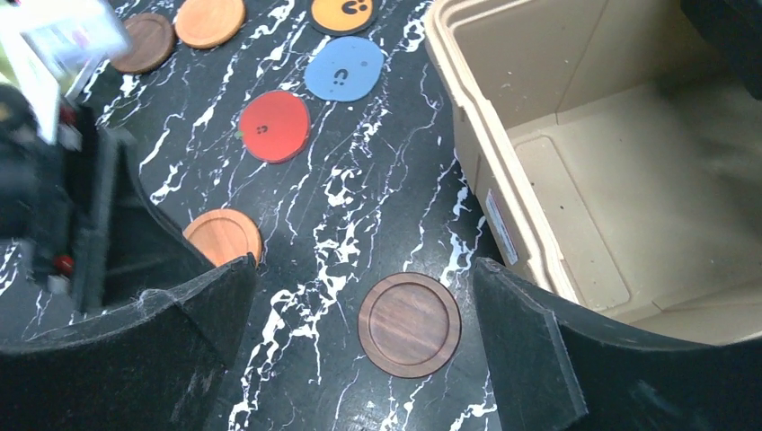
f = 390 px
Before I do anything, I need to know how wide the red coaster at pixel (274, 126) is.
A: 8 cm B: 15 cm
A
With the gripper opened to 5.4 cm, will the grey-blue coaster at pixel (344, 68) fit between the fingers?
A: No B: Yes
A
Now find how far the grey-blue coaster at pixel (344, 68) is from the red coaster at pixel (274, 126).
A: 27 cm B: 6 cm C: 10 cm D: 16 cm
C
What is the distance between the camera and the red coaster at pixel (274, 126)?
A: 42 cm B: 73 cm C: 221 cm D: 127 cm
A
